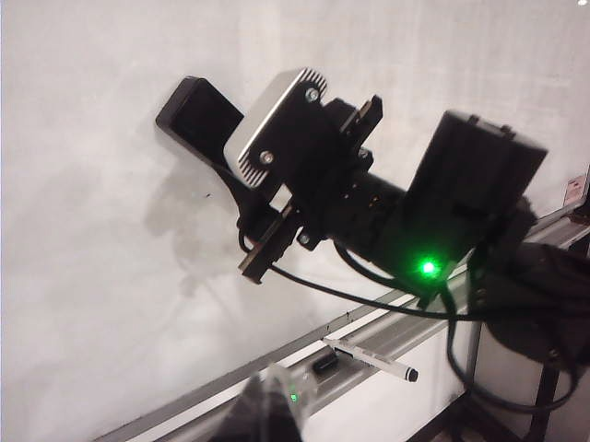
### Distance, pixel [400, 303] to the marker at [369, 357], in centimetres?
16.0 cm.

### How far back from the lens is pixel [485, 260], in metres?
0.255 m.

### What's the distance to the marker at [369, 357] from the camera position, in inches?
19.8 in.

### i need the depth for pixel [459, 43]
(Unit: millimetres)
545 mm.

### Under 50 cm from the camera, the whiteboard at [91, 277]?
Yes.

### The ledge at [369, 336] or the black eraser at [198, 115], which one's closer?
The black eraser.

